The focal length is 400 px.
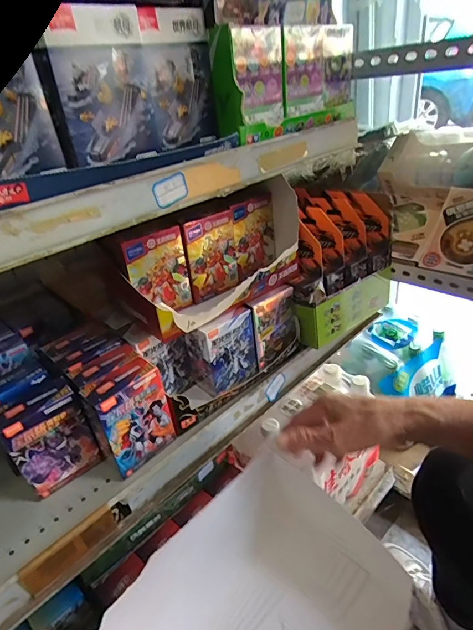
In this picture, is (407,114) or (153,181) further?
(407,114)

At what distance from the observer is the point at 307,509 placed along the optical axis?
1.421ft

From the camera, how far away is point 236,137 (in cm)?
44.7

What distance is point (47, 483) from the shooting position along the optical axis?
0.416 m

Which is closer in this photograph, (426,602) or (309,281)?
(309,281)

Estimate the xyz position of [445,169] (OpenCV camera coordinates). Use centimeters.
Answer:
(34.6, -24.2, 66.8)

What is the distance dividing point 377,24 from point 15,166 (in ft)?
3.013

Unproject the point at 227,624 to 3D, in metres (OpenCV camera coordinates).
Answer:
(-0.009, 0.292, 0.379)

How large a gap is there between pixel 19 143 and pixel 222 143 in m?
0.195

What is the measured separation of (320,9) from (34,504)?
0.654 metres

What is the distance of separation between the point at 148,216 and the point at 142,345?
0.162 m

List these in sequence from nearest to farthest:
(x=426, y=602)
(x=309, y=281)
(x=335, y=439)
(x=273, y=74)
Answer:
(x=335, y=439)
(x=273, y=74)
(x=309, y=281)
(x=426, y=602)

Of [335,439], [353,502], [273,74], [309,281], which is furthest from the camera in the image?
[353,502]

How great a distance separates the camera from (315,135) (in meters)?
0.530

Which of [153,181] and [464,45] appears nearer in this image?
[153,181]

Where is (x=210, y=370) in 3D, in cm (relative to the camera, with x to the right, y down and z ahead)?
(-3.3, 6.9, 50.2)

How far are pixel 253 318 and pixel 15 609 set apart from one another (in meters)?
0.368

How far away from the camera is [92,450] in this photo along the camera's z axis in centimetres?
44.1

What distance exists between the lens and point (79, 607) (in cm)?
59.7

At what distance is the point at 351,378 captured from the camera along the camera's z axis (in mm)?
775

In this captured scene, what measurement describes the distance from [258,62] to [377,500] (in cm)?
78.8

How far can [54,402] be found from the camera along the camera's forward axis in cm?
39.1

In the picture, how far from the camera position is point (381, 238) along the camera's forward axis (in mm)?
610
